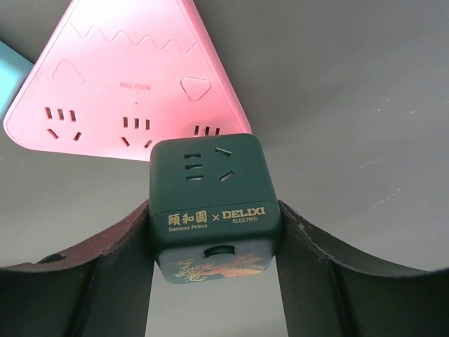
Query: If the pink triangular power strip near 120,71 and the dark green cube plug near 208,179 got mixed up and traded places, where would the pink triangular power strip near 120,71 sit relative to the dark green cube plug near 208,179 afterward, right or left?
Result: Right
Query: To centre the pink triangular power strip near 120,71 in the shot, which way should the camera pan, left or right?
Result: Left
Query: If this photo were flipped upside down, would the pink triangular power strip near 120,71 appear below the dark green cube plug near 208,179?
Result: Yes
